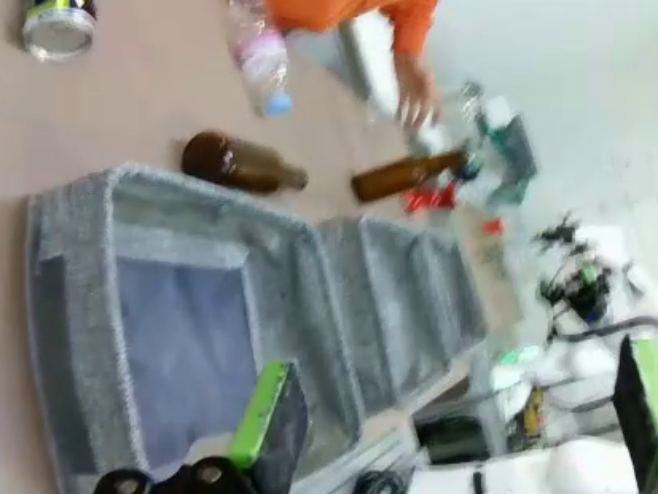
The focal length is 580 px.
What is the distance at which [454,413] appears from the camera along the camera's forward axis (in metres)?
2.18

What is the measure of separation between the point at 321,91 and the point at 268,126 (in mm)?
257

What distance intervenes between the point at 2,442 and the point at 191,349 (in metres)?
0.20

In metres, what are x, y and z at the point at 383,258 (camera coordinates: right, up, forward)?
(0.081, -0.018, 0.863)

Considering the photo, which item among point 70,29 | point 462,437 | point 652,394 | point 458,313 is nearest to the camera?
point 652,394

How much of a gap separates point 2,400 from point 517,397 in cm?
211.3

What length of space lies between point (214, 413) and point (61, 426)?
16.6 centimetres

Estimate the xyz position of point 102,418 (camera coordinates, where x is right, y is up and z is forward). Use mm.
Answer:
(-126, -96, 297)

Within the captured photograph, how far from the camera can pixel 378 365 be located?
22.75 inches

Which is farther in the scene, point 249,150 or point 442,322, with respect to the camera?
point 442,322

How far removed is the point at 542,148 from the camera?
11.631 feet

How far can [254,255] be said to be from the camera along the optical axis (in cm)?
56.3

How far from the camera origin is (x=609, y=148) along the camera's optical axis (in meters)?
3.35

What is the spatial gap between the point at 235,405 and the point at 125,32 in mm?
356

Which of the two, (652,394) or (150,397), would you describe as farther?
(150,397)

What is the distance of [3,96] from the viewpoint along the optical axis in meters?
0.35

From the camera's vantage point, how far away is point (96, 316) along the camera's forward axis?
0.30 metres

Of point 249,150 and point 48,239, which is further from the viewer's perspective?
point 249,150

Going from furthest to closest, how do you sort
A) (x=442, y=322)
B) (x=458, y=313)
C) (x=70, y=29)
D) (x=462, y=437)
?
1. (x=462, y=437)
2. (x=458, y=313)
3. (x=442, y=322)
4. (x=70, y=29)

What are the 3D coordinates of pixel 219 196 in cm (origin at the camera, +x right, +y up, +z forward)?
(-7.9, 3.6, 41.1)

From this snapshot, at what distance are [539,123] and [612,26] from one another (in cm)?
82.1

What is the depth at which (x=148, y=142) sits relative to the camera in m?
0.49

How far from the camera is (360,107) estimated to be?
3.710 ft
